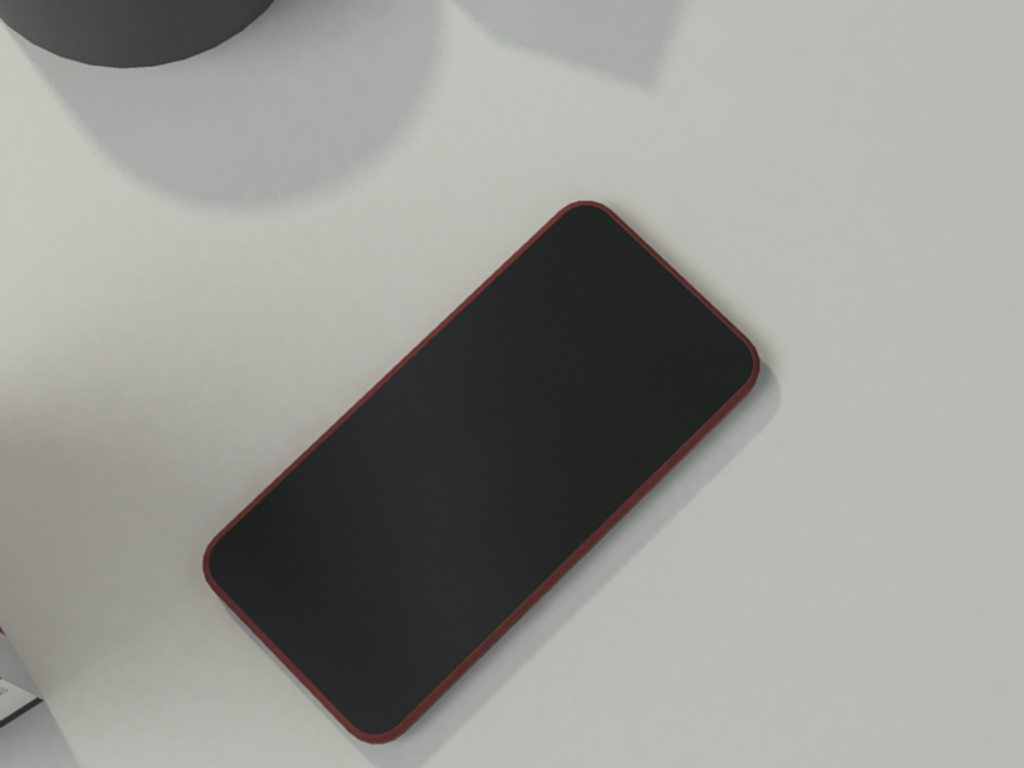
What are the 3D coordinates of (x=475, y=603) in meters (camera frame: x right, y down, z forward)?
(-0.010, 0.059, 0.590)

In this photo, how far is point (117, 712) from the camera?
59.2 cm

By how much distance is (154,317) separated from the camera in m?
0.621

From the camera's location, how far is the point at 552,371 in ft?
1.988

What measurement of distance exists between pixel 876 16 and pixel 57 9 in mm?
236

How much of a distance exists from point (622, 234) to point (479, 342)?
0.051 m

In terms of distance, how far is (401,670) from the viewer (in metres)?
0.585

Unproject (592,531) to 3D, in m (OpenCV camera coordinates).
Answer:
(0.022, 0.040, 0.594)

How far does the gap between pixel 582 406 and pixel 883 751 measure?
12.4 centimetres

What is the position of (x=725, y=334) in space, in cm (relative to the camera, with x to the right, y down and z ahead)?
(6.0, -1.4, 60.8)

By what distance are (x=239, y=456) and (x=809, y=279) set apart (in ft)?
0.554

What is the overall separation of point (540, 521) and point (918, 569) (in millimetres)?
105

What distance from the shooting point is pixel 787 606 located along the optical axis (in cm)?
59.6

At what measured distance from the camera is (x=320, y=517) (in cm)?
59.7

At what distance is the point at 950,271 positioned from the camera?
619 mm

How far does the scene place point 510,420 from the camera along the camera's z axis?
0.602m

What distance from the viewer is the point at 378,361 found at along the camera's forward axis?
2.021 feet

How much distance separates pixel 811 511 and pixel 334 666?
13.8cm
